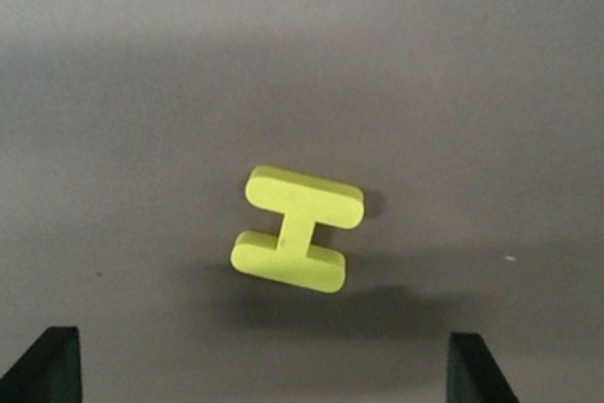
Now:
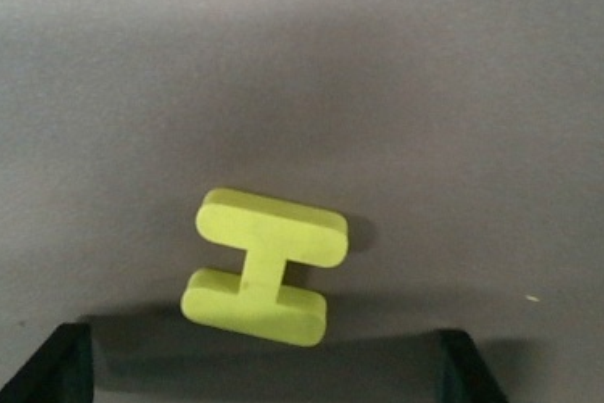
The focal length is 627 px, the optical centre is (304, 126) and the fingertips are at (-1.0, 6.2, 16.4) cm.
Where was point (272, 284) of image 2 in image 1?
[303, 241]
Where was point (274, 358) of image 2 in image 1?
[303, 301]
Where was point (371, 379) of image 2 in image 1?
[381, 321]
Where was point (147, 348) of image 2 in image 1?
[201, 294]
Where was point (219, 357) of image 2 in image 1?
[259, 299]
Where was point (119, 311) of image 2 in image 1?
[181, 263]
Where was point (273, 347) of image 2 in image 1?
[301, 292]
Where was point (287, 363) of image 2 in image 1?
[313, 305]
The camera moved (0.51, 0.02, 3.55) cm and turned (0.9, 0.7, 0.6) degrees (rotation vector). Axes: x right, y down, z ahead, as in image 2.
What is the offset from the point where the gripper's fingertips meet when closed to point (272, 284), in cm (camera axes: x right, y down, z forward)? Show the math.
In image 1: (303, 241)
Lens distortion: small
Corrected for the turn = (303, 241) rotated by (-0.9, -0.7, -0.6) degrees = (297, 251)
Parallax in y = 251 - 284 = -33 px
Pixels from centre = 251 - 126 = 125 px
Depth = (focal length · move down - pixels from centre · move ahead) / parallax = (627 · 0.02 - 125 · 3.55) / (-33) = (12.54 - 443.75) / (-33) = -431.21 / (-33) = 13.1 cm
Right of the camera = (x - centre x) · depth / focal length = (272 - 304) · 13.1 / 627 = -0.7 cm
Down from the camera = (y - centre y) · depth / focal length = (284 - 126) · 13.1 / 627 = 3.3 cm
Offset = (right, down, depth) - fingertips = (-0.7, 3.3, 13.1) - (-1.0, 6.2, 16.4) = (0.3, -2.9, -3.3) cm
Between the fingers? no
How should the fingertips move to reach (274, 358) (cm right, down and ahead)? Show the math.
In image 1: (303, 301)
Lens distortion: small
Corrected for the turn = (303, 301) rotated by (-0.9, -0.7, -0.6) degrees = (297, 312)
Parallax in y = 312 - 358 = -46 px
Pixels from centre = 312 - 126 = 186 px
Depth = (focal length · move down - pixels from centre · move ahead) / parallax = (627 · 0.02 - 186 · 3.55) / (-46) = (12.54 - 660.3) / (-46) = -647.76 / (-46) = 14.1 cm
Right of the camera = (x - centre x) · depth / focal length = (274 - 304) · 14.1 / 627 = -0.7 cm
Down from the camera = (y - centre y) · depth / focal length = (358 - 126) · 14.1 / 627 = 5.2 cm
Offset = (right, down, depth) - fingertips = (-0.7, 5.2, 14.1) - (-1.0, 6.2, 16.4) = (0.3, -1.0, -2.3) cm
Between the fingers? maybe
